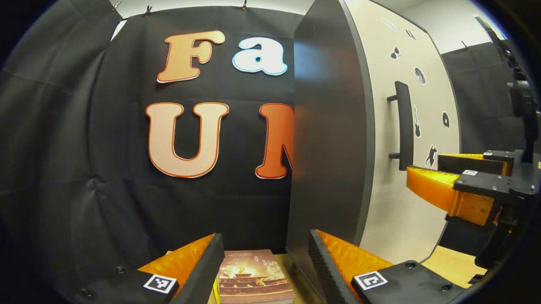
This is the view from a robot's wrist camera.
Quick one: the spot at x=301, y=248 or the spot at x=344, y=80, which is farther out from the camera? The farther one is the spot at x=301, y=248.
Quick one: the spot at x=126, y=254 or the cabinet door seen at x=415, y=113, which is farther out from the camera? The farther one is the spot at x=126, y=254.
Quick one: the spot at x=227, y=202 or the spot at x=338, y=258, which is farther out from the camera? The farther one is the spot at x=227, y=202.
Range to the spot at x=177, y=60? I'd say 59.5cm.
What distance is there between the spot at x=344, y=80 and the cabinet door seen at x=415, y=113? Somewhere around 14.6cm.
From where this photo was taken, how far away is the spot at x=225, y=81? The depth is 63.6cm.
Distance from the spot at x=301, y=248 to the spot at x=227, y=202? Roughly 32.1cm.
